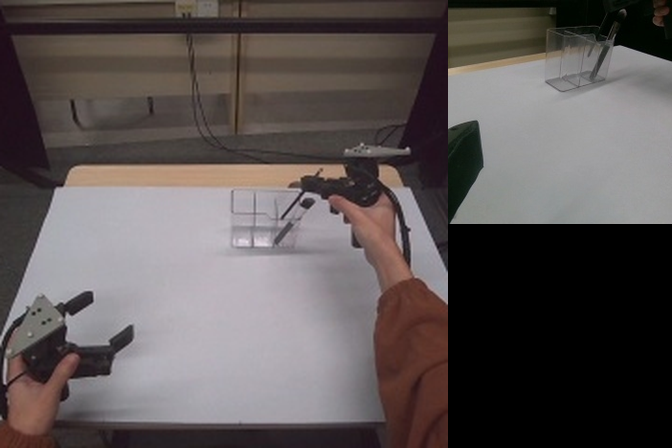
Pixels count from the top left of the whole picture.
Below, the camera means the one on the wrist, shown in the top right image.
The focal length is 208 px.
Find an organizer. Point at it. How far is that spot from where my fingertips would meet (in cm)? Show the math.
Where the fingertips would meet: pixel (575, 128), depth ≈ 11.4 cm
Organizer: pixel (568, 62), depth ≈ 35.7 cm
Ahead = object depth − fingertip depth = 35.7 − 11.4 = 24.3 cm
Right of the fingertips ≈ 0.9 cm
Down from the fingertips ≈ -9.8 cm
Straight-line distance = √(ahead² + right² + down²) = √(24.3² + 0.9² + (-9.8)²) = 26.2 cm
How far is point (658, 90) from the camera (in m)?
0.424
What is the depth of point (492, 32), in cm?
152.7
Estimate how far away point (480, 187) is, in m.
0.199
